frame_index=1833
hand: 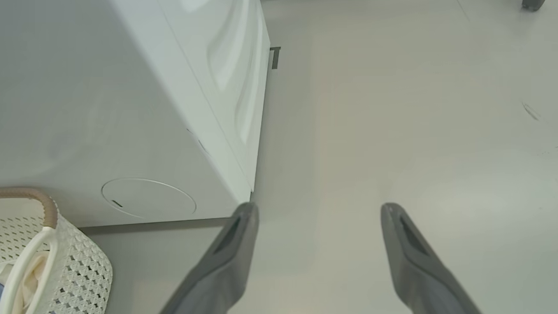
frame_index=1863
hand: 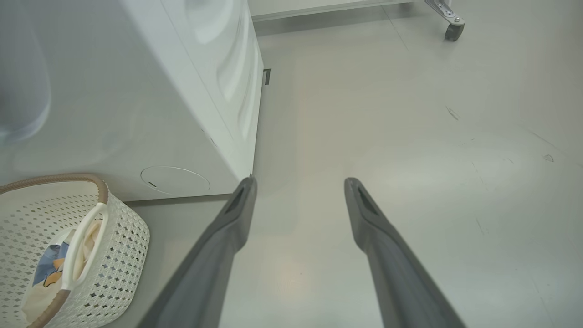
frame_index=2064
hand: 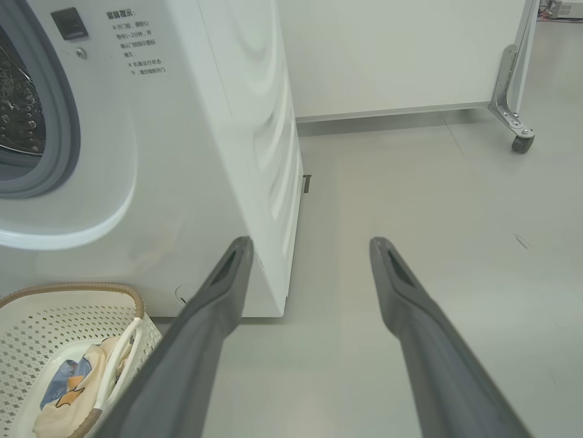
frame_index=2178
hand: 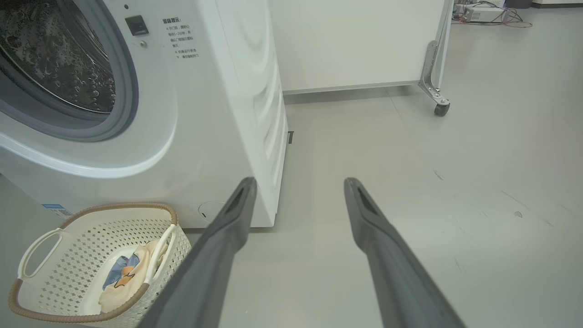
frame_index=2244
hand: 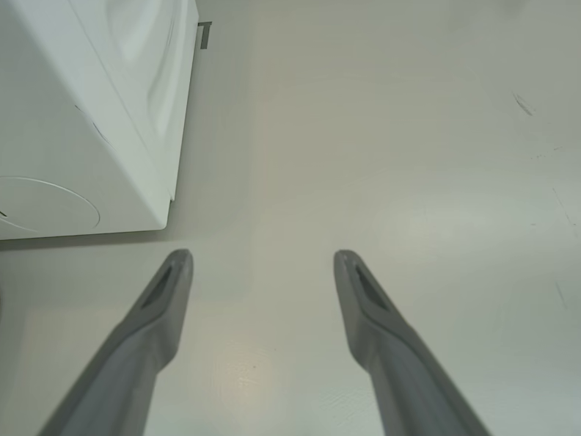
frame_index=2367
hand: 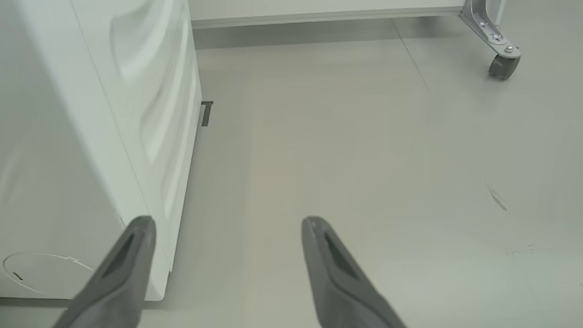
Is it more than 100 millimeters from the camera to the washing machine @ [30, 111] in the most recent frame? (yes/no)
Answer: yes
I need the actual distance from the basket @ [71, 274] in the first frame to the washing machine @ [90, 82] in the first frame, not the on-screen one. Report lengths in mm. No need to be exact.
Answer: around 226 millimeters
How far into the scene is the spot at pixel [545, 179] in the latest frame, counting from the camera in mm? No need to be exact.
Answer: around 646 millimeters
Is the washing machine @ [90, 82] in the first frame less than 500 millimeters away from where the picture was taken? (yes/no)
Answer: yes
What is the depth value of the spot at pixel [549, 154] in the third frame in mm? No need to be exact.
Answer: around 785 millimeters
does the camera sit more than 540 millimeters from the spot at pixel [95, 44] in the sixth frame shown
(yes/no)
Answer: no
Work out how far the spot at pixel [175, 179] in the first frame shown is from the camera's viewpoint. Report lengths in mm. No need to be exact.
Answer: around 374 millimeters
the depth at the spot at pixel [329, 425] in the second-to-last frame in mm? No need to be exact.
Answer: around 306 millimeters
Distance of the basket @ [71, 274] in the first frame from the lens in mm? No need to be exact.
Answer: around 353 millimeters
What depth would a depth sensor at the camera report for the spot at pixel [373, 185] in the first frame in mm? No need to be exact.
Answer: around 473 millimeters
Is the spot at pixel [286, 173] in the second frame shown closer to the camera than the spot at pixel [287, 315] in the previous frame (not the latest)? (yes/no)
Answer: no
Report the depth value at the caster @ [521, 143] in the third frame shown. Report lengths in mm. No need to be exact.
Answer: around 792 millimeters
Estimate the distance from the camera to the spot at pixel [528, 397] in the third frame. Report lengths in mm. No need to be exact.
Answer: around 372 millimeters
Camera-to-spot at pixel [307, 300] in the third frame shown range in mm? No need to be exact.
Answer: around 560 millimeters
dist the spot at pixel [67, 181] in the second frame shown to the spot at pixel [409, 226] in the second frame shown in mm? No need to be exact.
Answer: around 579 millimeters
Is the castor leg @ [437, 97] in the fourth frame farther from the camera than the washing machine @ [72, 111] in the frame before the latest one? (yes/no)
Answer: yes
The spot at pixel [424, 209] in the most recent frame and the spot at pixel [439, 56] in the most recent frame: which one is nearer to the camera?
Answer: the spot at pixel [424, 209] in the most recent frame
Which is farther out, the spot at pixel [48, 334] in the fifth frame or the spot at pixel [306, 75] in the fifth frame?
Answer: the spot at pixel [306, 75] in the fifth frame
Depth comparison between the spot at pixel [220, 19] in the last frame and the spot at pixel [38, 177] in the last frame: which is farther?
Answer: the spot at pixel [220, 19] in the last frame
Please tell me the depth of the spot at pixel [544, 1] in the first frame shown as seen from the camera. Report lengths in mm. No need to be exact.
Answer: around 724 millimeters
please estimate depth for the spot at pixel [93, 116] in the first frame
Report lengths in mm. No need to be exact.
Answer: around 300 millimeters
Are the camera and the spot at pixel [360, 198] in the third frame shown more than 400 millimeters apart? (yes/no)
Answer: yes
